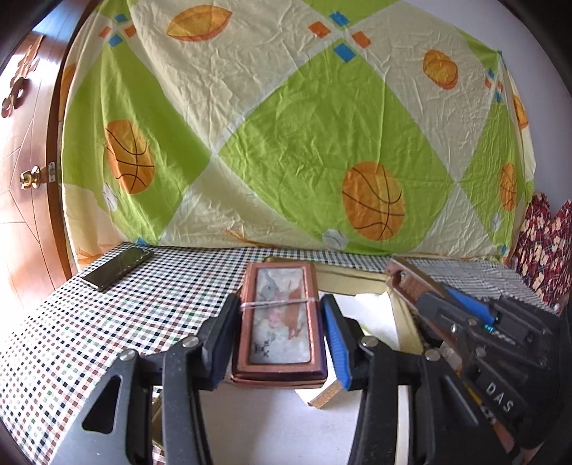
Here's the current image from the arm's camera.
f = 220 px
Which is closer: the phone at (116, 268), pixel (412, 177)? The phone at (116, 268)
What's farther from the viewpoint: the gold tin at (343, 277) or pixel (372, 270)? Pixel (372, 270)
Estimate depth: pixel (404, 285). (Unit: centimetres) ~14.6 cm
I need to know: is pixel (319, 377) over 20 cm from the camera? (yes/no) No
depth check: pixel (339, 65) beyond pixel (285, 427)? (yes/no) Yes
